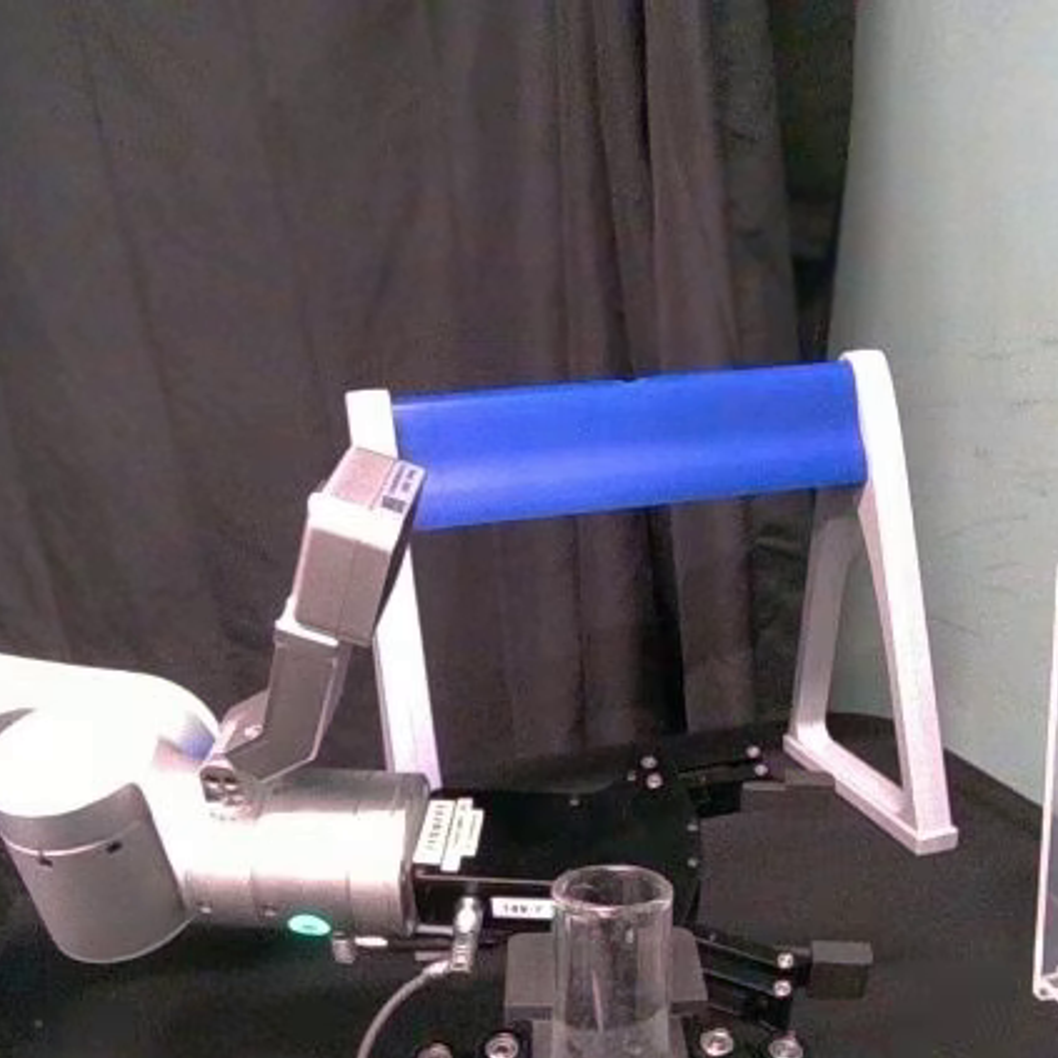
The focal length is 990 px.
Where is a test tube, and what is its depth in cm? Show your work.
Location: (611, 984)
Opposite edges: (551, 1014), (671, 1014)
Size in the image = 671 − 551 = 120 px
True size ≈ 1.8 cm
Distance from the camera = focal length × true size ÷ size in the image = 990 × 1.8 ÷ 120 = 14.8 cm
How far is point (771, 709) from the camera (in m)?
0.88
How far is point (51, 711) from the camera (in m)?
0.36
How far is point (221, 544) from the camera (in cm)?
118.2
